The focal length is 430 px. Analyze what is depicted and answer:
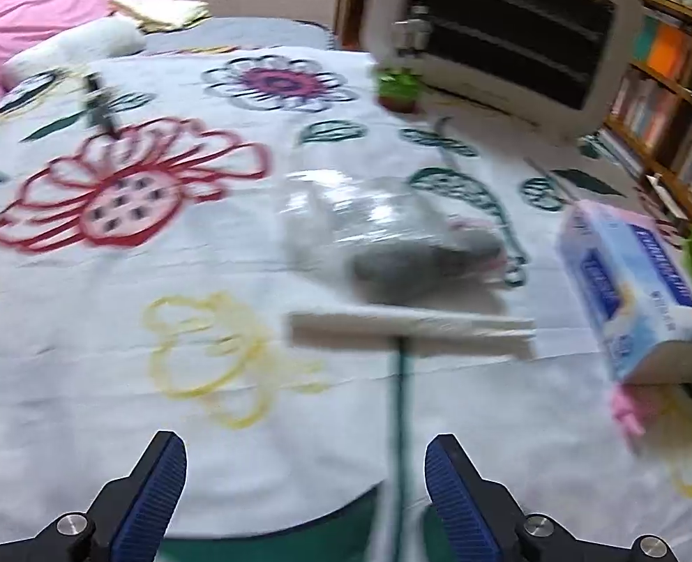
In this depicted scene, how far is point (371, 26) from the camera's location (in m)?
0.439

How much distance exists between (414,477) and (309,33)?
2.198 m

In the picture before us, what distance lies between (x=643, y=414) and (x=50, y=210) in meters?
0.399

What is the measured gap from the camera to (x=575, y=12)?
36.5 cm

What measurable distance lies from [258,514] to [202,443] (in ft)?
0.123

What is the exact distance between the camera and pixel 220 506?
14.2 cm

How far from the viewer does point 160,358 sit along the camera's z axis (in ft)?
0.593

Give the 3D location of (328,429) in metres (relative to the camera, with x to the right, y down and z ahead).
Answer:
(-0.007, 0.062, 0.173)

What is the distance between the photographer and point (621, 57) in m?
0.378

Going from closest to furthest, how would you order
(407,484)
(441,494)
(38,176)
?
(441,494) → (407,484) → (38,176)

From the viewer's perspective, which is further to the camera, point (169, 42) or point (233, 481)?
point (169, 42)

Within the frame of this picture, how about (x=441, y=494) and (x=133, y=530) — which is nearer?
(x=133, y=530)

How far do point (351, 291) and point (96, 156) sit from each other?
225 millimetres

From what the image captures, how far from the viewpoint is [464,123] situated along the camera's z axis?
0.415 m

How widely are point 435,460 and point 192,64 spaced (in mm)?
484

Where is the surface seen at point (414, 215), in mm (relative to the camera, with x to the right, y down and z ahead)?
(41, -39, 252)

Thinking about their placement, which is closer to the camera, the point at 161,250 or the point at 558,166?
the point at 161,250

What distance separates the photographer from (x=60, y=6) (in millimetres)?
1281

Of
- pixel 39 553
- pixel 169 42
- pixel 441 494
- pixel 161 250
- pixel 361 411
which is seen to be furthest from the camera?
pixel 169 42

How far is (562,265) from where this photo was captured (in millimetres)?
284

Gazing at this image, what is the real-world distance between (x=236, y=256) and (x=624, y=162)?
1.405 m

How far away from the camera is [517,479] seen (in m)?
0.171

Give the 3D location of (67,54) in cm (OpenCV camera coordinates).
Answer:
(-93.0, -82.7, 111.1)
